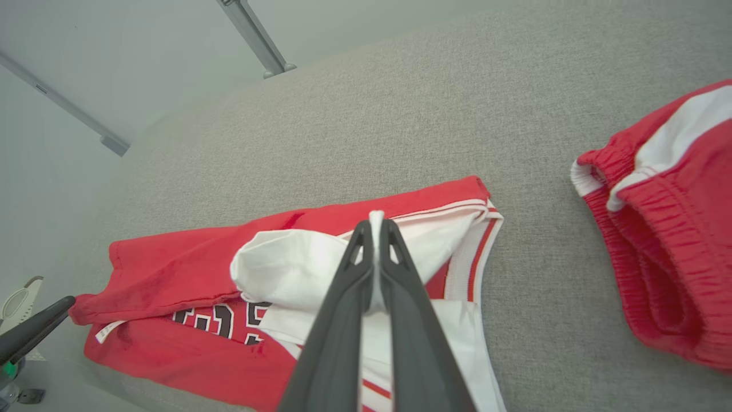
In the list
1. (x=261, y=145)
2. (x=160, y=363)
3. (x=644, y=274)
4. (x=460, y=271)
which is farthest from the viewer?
(x=261, y=145)

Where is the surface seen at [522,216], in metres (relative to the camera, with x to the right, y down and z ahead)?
(0.099, 0.008, 0.179)

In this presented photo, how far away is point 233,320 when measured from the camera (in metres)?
0.230

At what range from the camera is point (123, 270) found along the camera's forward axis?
0.299m

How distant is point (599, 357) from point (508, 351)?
43 mm

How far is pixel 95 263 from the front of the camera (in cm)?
37.2

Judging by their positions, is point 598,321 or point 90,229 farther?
point 90,229

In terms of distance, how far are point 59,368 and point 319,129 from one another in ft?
1.507

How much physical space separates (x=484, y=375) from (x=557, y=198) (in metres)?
0.114

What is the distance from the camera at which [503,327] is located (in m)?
0.159

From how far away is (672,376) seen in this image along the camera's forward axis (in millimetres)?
124

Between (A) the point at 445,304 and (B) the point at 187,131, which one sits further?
(B) the point at 187,131

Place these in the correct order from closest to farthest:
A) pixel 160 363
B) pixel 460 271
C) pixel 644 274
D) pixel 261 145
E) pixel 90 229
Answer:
pixel 644 274 < pixel 460 271 < pixel 160 363 < pixel 261 145 < pixel 90 229

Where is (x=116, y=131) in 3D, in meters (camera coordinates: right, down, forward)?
(-1.053, -0.304, 1.149)

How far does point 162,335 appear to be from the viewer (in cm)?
24.6

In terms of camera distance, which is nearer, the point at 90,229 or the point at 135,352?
the point at 135,352

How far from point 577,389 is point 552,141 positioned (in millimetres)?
152

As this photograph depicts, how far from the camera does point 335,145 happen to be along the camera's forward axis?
0.910 ft

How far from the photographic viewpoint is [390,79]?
30.8 cm

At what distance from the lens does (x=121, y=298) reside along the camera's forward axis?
0.867ft

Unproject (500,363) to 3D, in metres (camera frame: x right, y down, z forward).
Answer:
(0.074, 0.089, 0.154)

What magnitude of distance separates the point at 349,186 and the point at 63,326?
0.455 meters

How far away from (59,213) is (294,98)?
123.3 cm
